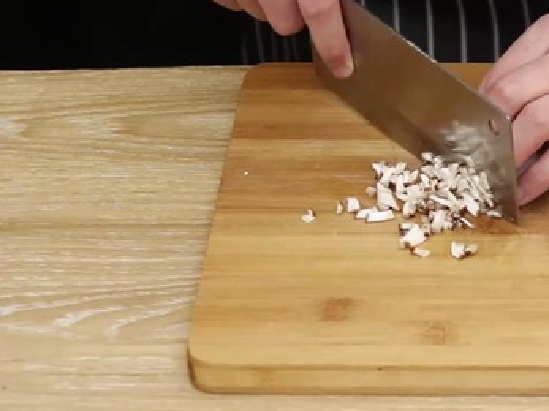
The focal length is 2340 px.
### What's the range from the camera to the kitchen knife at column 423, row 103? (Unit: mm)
It's 1198 millimeters away.

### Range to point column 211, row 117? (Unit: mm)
Looks like 1273 millimeters.

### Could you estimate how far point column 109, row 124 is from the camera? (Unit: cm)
Its depth is about 126.3 centimeters.

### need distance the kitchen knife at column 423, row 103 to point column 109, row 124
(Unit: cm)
Around 18.5 centimeters.

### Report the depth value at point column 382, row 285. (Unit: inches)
Estimated at 43.9 inches.

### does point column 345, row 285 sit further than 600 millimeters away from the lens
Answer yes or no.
Yes.

